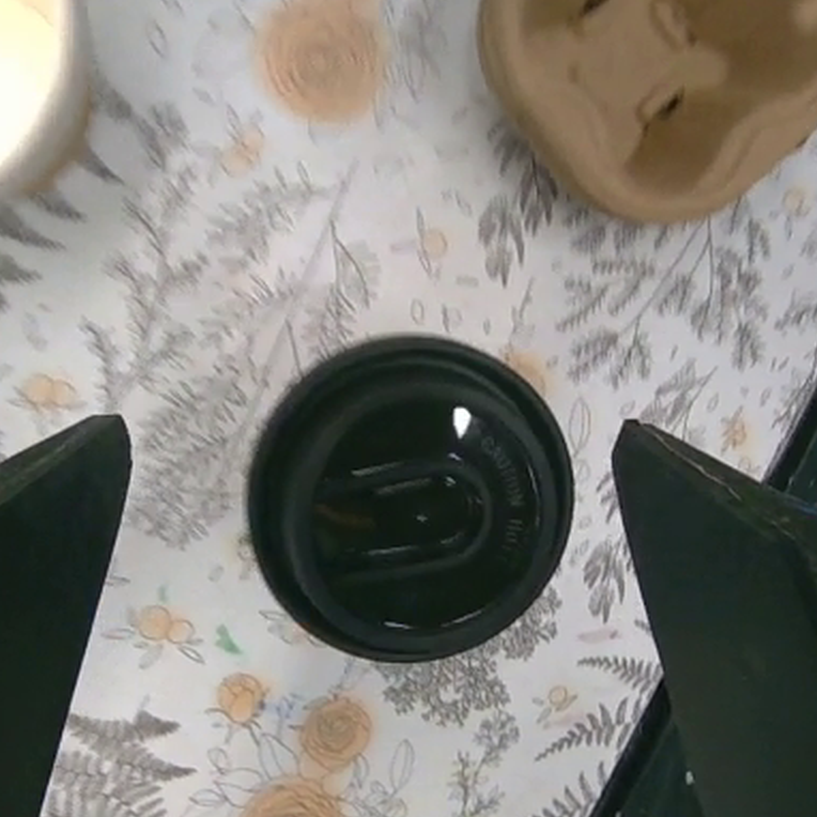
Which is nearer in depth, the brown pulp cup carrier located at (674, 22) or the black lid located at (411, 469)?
The black lid is closest.
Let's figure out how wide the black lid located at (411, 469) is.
Just about 85 mm.
